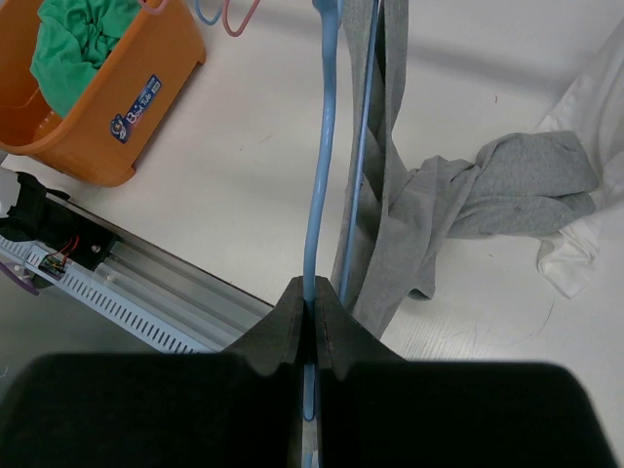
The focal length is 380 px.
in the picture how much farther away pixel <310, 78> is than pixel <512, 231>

6.1 inches

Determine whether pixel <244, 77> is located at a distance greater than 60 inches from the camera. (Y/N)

N

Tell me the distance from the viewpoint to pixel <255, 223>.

22.9 inches

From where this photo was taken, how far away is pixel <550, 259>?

18.6 inches

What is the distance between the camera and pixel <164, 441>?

1.2 inches

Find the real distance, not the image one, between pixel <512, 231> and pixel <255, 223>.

14.1 inches

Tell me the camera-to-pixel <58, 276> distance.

24.6 inches

